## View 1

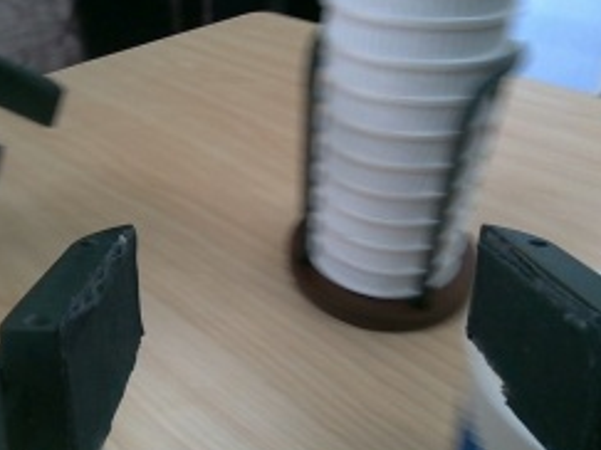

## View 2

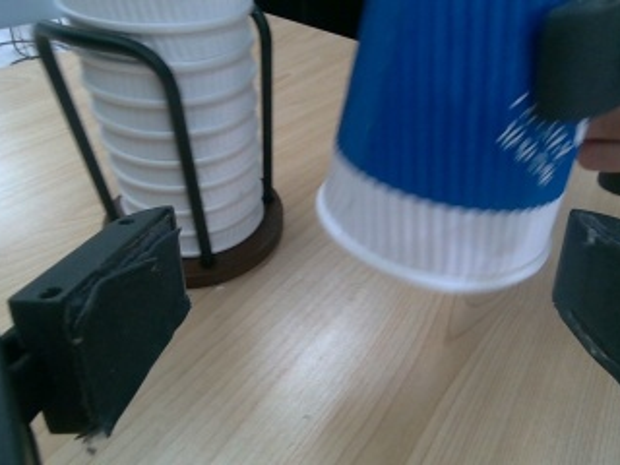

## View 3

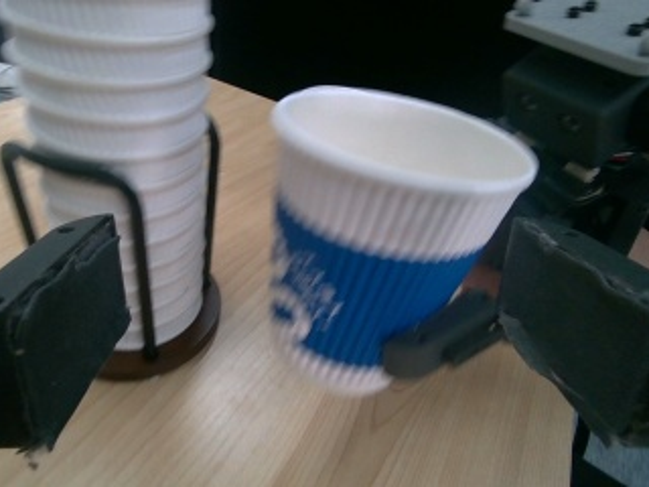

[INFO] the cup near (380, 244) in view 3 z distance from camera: 11.9 centimeters.
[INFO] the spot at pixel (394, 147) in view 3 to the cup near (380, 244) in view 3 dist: 5.3 centimeters.
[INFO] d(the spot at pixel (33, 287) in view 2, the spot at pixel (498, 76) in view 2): 9.4 centimeters.
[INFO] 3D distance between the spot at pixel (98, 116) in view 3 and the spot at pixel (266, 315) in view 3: 17.5 centimeters.
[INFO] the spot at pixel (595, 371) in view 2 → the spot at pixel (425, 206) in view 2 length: 17.4 centimeters.
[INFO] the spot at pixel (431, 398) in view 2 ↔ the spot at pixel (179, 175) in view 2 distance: 15.8 centimeters.
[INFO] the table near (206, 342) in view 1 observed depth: 26.4 centimeters.
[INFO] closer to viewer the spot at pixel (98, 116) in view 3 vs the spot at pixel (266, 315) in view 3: The spot at pixel (98, 116) in view 3.
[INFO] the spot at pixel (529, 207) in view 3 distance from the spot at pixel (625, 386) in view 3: 12.3 centimeters.
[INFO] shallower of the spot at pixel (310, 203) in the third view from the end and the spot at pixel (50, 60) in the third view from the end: The spot at pixel (310, 203) in the third view from the end.
